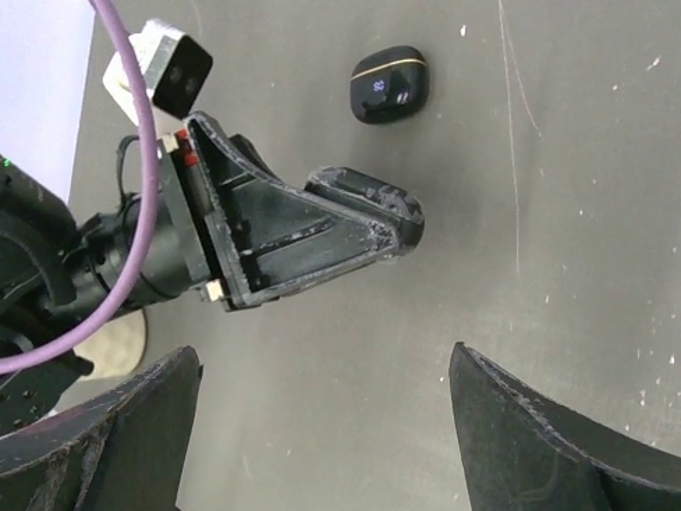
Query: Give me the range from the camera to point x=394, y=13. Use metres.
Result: Maybe 0.375 m.
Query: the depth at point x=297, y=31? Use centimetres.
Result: I'd say 43.6 cm.
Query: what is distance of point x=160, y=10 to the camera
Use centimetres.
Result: It's roughly 57.6 cm from the lens.
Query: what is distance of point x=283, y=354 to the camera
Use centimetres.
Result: About 41.1 cm.
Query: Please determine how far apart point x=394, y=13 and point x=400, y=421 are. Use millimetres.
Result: ~270 mm
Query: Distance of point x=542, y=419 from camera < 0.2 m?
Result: yes
